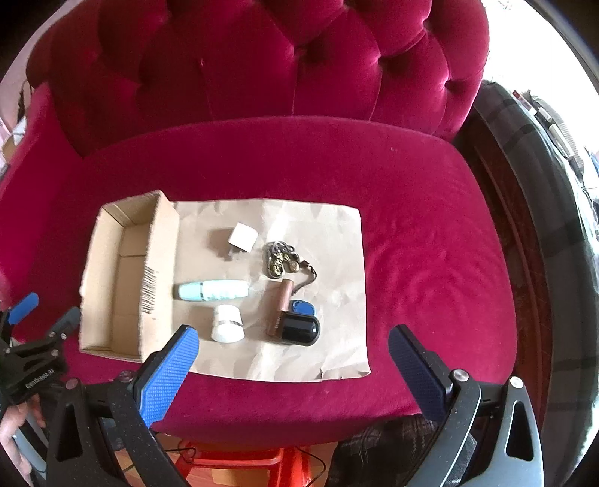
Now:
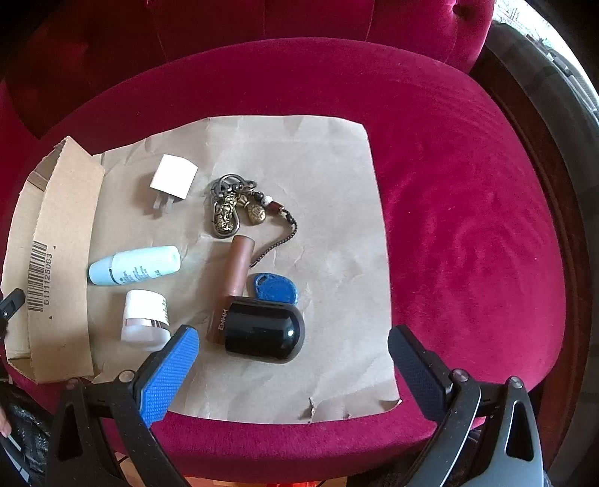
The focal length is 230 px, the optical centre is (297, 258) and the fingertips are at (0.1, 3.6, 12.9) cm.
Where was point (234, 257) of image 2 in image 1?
[283, 290]
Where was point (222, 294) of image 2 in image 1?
[276, 310]
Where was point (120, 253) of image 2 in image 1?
[207, 281]
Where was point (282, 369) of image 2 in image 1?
[306, 352]
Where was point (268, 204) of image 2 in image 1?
[301, 262]
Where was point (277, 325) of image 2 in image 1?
[307, 326]
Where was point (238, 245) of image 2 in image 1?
[285, 284]
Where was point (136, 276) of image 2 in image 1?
[220, 297]
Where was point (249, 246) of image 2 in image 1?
[291, 285]
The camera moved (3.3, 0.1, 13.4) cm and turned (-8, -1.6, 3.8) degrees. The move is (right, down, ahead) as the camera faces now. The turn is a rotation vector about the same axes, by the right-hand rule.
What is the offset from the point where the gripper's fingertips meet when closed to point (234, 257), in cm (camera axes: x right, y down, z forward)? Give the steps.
In image 1: (283, 290)
Lens distortion: small
Corrected for the turn = (283, 290) rotated by (8, 1.6, -3.8) degrees = (291, 258)
Shift in x = 291 − 234 = 57 px
Pixels from centre = 291 − 297 = -6 px
Depth = (focal length × move right − pixels from centre × move ahead) / shift = (230 × 3.3 − (-6) × 13.4) / 57 = (759 − (-80.4)) / 57 = 839.4 / 57 = 14.7 cm
Right of the camera ≈ -4.2 cm
Down from the camera ≈ -0.1 cm
Offset = (right, down, depth) − fingertips = (-4.2, -0.1, 14.7) − (0.1, 3.6, 12.9) = (-4.3, -3.7, 1.8) cm
Is that point where the fingertips would close? no
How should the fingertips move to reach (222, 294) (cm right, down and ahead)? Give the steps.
In image 1: (276, 310)
Lens distortion: small
Corrected for the turn = (276, 310) rotated by (8, 1.6, -3.8) degrees = (285, 278)
Shift in x = 285 − 222 = 63 px
Pixels from centre = 285 − 297 = -12 px
Depth = (focal length × move right − pixels from centre × move ahead) / shift = (230 × 3.3 − (-12) × 13.4) / 63 = (759 − (-160.8)) / 63 = 919.8 / 63 = 14.6 cm
Right of the camera ≈ -5.0 cm
Down from the camera ≈ 2.4 cm
Offset = (right, down, depth) − fingertips = (-5.0, 2.4, 14.6) − (0.1, 3.6, 12.9) = (-5.1, -1.2, 1.7) cm
Is that point where the fingertips would close? no
